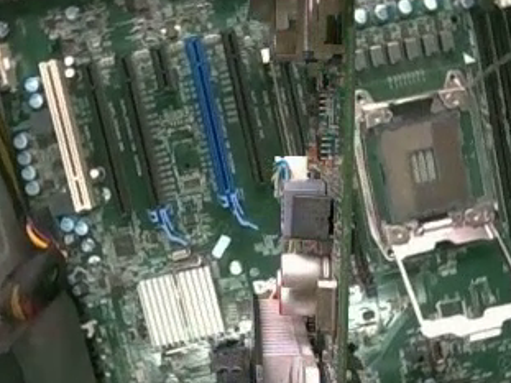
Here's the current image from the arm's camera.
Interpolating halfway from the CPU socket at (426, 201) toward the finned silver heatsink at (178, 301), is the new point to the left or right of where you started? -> Left
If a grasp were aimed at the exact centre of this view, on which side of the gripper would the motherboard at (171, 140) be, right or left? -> Left
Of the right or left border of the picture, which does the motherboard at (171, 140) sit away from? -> Right
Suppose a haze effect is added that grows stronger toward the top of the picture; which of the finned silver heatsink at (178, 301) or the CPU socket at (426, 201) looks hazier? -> The CPU socket
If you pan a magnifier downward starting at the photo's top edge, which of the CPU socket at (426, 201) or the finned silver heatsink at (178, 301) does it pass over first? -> The CPU socket
